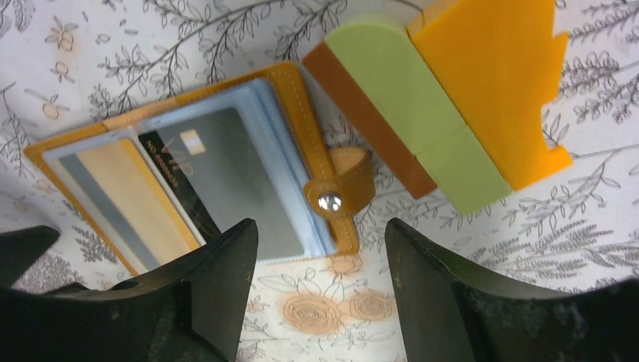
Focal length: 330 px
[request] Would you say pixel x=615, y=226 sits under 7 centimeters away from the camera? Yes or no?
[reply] no
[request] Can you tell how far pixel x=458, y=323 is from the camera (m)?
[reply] That's 0.068 meters.
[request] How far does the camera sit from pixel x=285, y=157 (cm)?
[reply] 14.4 centimeters, roughly.
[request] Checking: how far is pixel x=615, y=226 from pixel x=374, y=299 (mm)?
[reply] That's roughly 125 millimeters.
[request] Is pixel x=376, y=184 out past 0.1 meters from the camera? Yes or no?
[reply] yes
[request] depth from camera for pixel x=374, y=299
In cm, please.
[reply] About 20.0 centimeters from the camera.
